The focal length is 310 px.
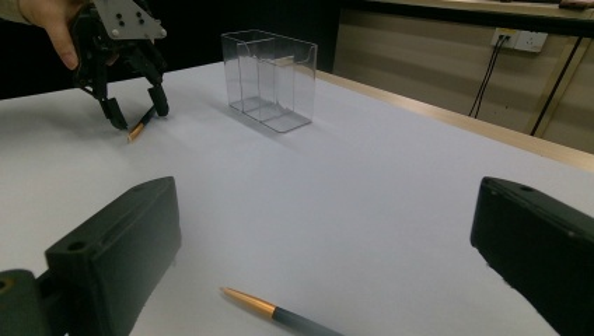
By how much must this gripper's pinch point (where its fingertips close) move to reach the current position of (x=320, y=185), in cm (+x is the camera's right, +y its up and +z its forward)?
(1.4, -1.1, 18.2)

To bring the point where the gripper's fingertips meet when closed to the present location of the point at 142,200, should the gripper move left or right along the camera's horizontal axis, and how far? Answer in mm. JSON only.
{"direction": "left", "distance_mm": 46}

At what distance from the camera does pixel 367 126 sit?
40.3 cm

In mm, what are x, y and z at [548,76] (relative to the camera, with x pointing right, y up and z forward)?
(989, 358, 1184)

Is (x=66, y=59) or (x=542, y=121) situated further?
(x=542, y=121)

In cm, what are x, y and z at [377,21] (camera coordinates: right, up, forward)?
(40.9, 73.5, 152.5)

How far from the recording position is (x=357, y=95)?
1.628 feet

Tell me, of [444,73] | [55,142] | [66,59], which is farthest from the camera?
[444,73]

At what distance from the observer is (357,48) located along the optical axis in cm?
165.0

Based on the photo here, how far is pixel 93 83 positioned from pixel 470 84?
147.1cm

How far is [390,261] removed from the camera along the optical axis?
0.713 ft

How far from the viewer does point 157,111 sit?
1.335 feet

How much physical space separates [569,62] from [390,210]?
1.348 m

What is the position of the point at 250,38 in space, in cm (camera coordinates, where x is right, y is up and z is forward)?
(-6.4, 18.0, 42.2)

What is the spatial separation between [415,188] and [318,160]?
0.102m

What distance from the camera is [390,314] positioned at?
0.602 feet

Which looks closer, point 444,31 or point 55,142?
point 55,142

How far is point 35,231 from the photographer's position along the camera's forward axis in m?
0.240

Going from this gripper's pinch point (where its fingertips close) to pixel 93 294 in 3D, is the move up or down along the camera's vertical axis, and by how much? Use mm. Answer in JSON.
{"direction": "down", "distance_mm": 17}

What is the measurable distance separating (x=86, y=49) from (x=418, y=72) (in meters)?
1.473

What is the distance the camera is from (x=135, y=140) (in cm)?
36.3

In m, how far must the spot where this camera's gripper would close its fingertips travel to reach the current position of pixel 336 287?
0.114

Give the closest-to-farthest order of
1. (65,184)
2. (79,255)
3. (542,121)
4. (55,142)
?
1. (79,255)
2. (65,184)
3. (55,142)
4. (542,121)

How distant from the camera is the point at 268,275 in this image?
0.679 ft

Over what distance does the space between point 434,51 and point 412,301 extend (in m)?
1.484

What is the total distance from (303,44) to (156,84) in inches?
7.72
